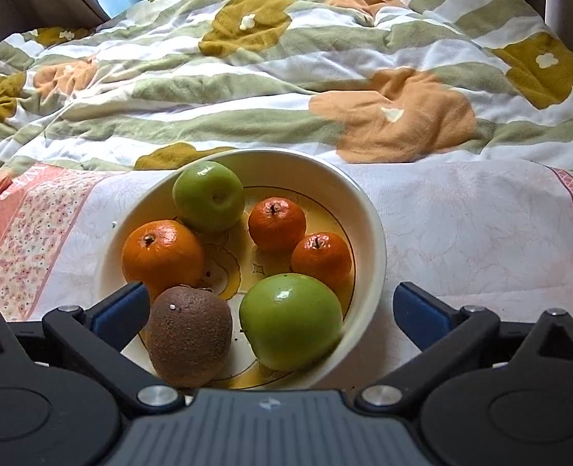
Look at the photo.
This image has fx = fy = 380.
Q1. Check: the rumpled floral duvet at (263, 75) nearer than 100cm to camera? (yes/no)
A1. Yes

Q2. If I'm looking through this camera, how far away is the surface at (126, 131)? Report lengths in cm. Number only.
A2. 75.8

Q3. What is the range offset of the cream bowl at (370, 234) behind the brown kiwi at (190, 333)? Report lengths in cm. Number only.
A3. 3.2

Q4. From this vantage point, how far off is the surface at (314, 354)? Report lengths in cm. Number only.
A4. 19.3

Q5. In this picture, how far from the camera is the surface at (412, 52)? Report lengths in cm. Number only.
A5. 66.0

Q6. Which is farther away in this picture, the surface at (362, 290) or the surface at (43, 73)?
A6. surface at (43, 73)

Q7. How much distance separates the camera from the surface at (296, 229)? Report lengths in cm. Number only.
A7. 25.5

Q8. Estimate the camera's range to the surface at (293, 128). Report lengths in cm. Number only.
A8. 61.3

